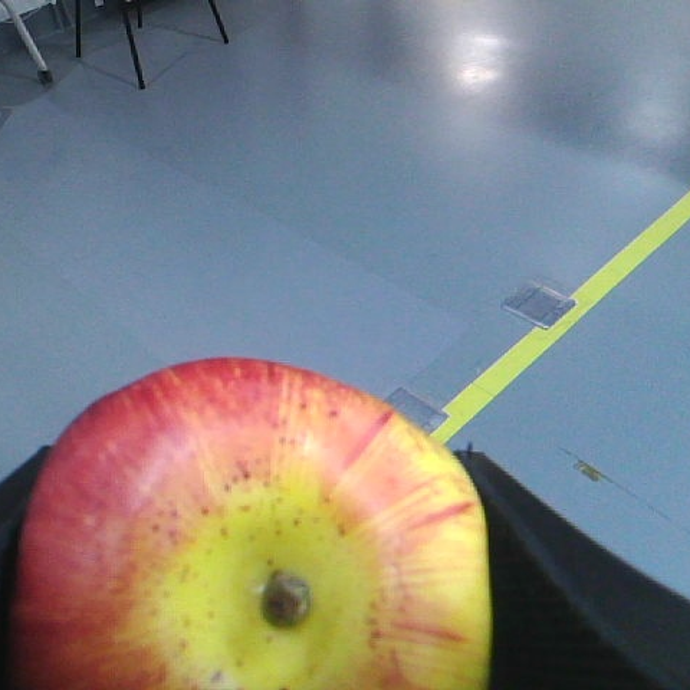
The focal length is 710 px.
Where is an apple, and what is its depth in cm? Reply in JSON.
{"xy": [240, 525], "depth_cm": 9.2}
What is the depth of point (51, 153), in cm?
247.7
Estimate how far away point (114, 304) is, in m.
1.84
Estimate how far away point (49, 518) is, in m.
0.09
